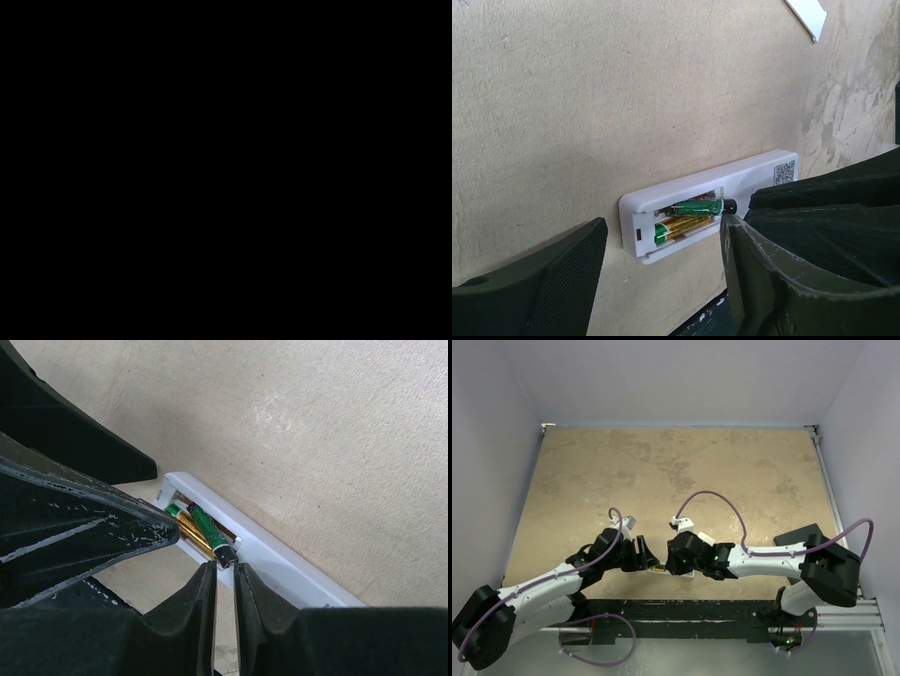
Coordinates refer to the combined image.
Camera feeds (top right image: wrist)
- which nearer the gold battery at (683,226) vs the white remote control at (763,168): The gold battery.
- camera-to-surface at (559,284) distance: 9.2cm.
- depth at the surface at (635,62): 15.3cm.
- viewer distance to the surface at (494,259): 12.9cm.
